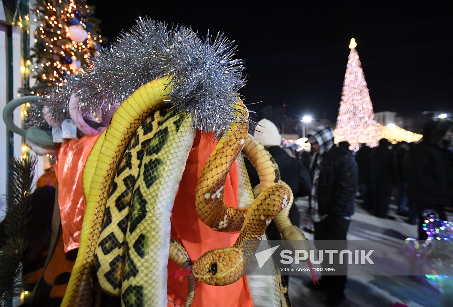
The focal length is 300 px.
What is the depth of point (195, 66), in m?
0.857
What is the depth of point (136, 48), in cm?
97.5
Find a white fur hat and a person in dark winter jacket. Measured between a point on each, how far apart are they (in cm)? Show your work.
White fur hat: at (267, 133), depth ≈ 216.0 cm
Person in dark winter jacket: at (286, 173), depth ≈ 241.2 cm
Gap in the image plane ≈ 35.7 cm
Depth gap = 241.2 - 216.0 = 25.2 cm
Total distance = sqrt(gap in the image plane^2 + depth gap^2) = sqrt(35.7^2 + 25.2^2) = 43.7 cm
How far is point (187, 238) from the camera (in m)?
1.023
